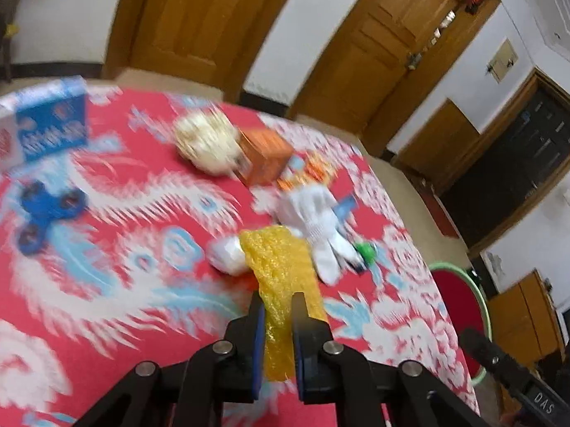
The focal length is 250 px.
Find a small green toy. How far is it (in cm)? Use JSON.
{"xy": [363, 252], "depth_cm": 25.1}
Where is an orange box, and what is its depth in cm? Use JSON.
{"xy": [264, 157], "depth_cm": 22.7}
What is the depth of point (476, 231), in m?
2.030
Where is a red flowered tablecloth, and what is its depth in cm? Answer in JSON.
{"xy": [120, 291], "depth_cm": 14.1}
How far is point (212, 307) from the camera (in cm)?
16.6
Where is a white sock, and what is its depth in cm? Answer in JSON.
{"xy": [318, 221], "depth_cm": 20.8}
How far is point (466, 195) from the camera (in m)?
2.178
